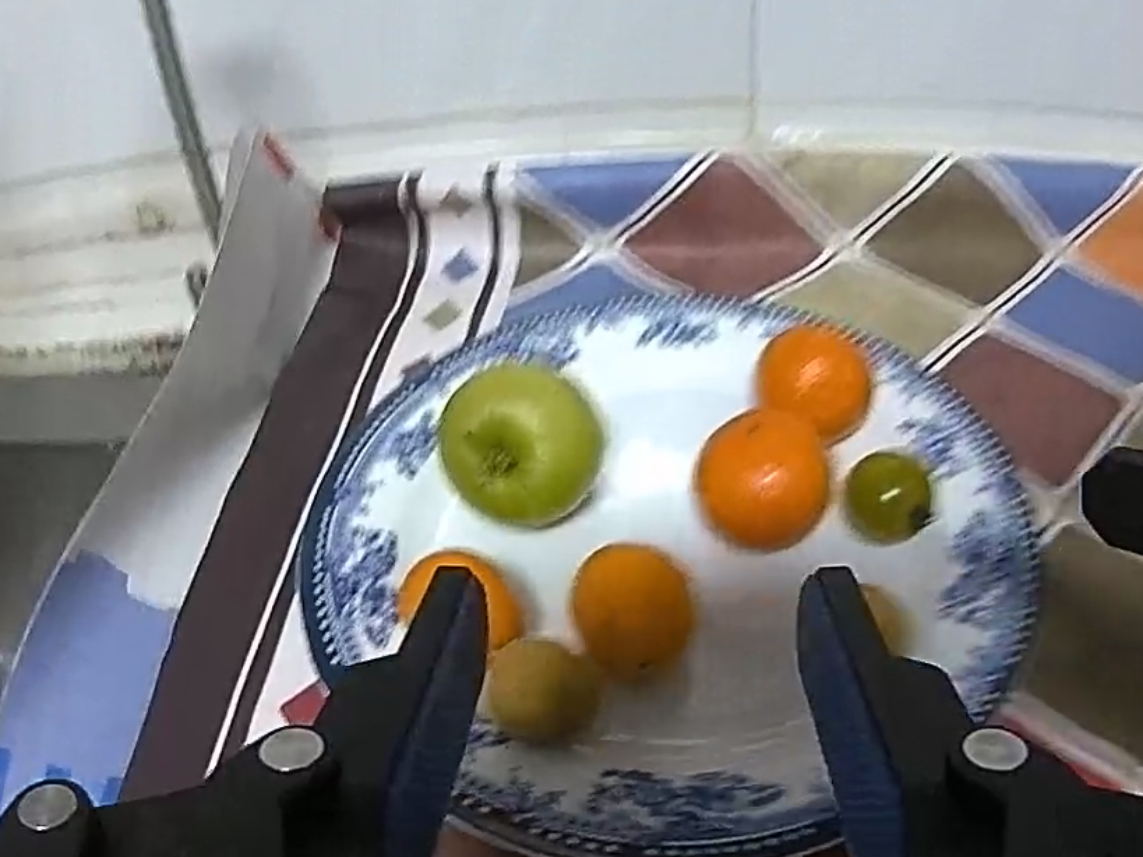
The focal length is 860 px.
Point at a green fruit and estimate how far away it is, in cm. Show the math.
Location: (524, 438)
Edges: (462, 384), (580, 503)
Size in the image = √((580 - 462)² + (503 - 384)²) = 168 px
Actual size ≈ 4.8 cm
Distance = focal length · actual size / size in the image = 860 · 4.8 / 168 = 24.6 cm
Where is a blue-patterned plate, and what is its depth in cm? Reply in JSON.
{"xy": [694, 766], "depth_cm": 19.1}
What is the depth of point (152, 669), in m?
0.225
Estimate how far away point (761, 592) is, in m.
0.237
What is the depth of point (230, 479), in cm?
28.5
